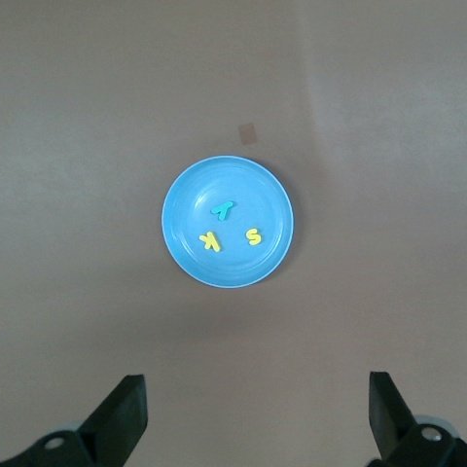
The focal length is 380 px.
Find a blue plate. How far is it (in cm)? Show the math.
Location: (261, 195)
Opposite edges: (180, 174), (274, 268)
Apparent size = sqrt((274 - 180)**2 + (268 - 174)**2) = 133 px
Actual size ~ 19.9 cm
Distance = focal length * actual size / apparent size = 380 * 19.9 / 133 = 56.9 cm
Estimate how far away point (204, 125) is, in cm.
56.8
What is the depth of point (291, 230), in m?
0.556
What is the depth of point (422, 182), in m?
0.564
